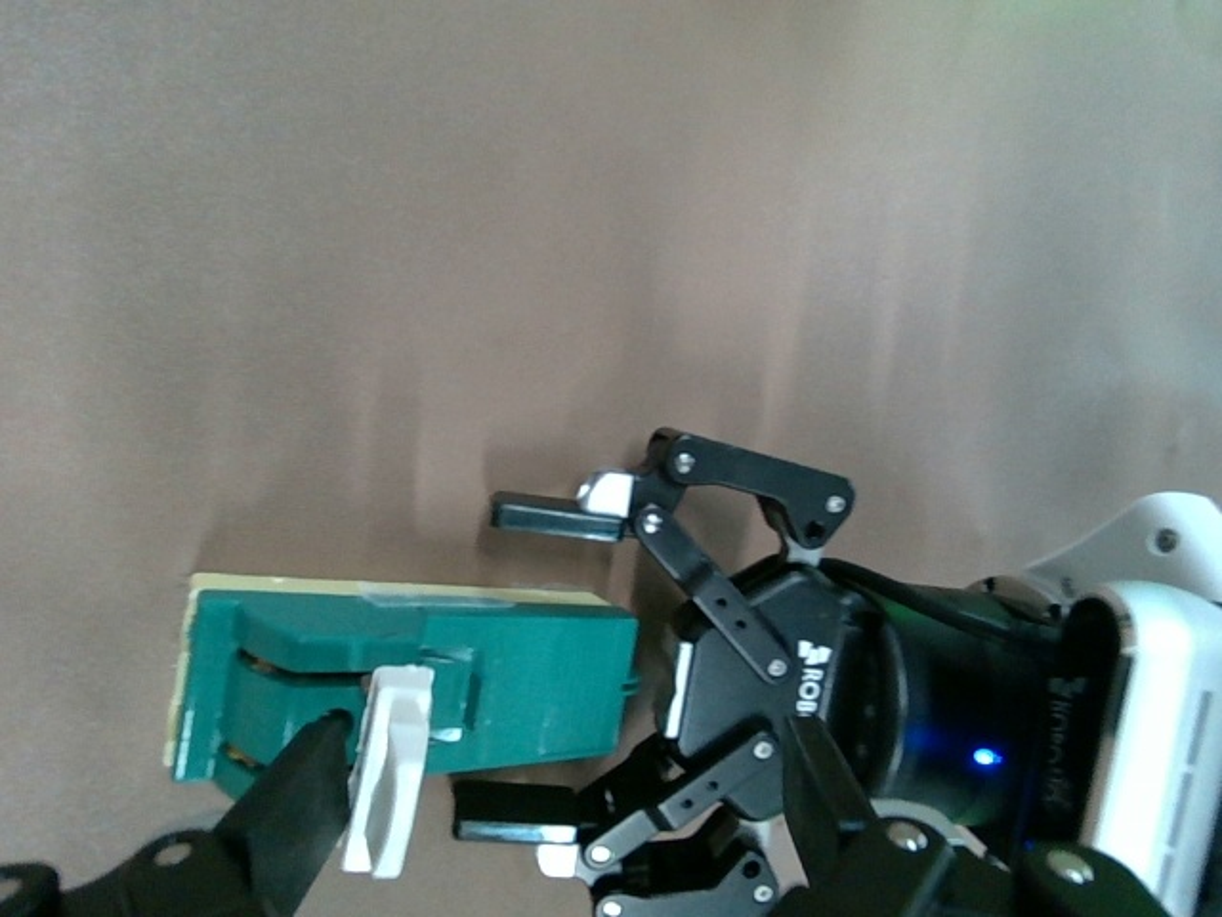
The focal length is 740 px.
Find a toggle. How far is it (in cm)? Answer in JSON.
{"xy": [392, 763], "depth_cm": 13.3}
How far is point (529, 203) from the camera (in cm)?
22.3
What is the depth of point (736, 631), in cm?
19.6
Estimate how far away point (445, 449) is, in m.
0.218
